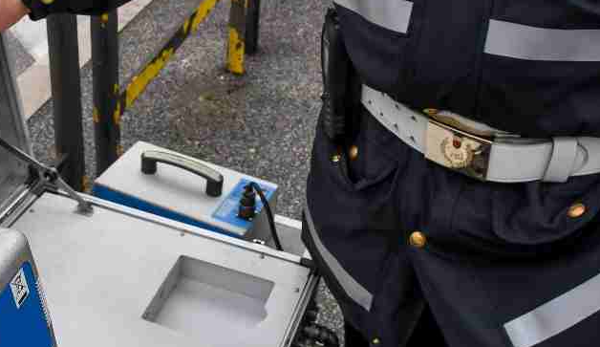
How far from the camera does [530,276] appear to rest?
4.49 feet

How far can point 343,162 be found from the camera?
1.50 meters

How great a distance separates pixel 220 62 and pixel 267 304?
2.65 metres

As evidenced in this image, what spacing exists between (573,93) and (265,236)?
109 centimetres

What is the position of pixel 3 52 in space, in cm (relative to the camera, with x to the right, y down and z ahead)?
(-63, -26, 158)

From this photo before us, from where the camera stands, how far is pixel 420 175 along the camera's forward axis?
1372mm

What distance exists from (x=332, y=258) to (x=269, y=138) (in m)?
2.06

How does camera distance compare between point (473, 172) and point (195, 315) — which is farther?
point (195, 315)

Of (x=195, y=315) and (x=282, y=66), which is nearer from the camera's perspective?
(x=195, y=315)

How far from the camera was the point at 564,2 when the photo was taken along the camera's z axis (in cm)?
114

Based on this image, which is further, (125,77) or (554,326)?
(125,77)

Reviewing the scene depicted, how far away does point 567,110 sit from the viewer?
1.21 metres

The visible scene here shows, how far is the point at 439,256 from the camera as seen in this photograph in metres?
1.38

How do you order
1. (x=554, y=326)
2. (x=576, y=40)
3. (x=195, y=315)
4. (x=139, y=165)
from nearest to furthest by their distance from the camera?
(x=576, y=40) → (x=554, y=326) → (x=195, y=315) → (x=139, y=165)

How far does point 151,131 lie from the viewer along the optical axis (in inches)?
138

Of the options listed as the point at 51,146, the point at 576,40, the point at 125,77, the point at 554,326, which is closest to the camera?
the point at 576,40

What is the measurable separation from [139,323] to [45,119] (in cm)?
219

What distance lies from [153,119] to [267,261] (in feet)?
6.69

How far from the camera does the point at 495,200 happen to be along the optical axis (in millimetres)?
1321

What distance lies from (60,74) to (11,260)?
1.76 meters

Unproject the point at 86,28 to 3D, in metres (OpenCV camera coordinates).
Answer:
(-1.15, -0.79, 4.05)

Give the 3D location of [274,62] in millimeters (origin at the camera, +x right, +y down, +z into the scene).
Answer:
(-141, -598, 4176)

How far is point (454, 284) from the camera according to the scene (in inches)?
54.4
